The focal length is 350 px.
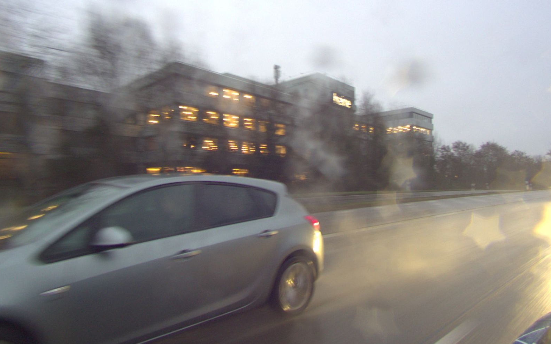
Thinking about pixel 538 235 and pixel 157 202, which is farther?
pixel 538 235

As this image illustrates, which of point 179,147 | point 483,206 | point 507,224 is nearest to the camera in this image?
point 507,224

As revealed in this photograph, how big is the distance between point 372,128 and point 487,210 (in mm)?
34563

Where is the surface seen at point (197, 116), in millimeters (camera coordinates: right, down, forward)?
(-5613, -3832, 24400)

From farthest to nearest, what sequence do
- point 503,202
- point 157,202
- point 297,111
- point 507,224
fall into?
point 297,111
point 503,202
point 507,224
point 157,202

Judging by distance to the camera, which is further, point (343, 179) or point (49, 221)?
point (343, 179)

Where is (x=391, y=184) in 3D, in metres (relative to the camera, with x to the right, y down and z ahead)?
(15.55, 1.60, 47.97)

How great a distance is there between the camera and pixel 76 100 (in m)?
19.7

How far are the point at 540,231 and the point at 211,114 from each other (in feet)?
58.5

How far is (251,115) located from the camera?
34.4 m

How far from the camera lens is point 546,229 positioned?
9.83 meters

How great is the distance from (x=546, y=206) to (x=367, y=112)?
3248 centimetres

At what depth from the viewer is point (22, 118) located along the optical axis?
666 inches

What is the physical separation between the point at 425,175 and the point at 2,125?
5618cm

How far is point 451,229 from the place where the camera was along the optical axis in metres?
9.53

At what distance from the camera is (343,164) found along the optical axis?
1550 inches

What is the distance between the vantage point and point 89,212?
337 centimetres

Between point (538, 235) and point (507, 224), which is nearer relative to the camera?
point (538, 235)

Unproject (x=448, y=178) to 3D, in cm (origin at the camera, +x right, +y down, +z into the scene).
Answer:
(3121, 110, 6532)

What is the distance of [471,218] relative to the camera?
467 inches

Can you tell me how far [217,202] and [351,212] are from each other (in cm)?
1068

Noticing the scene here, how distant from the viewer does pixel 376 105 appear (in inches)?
1955

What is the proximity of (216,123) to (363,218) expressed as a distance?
46.7 feet
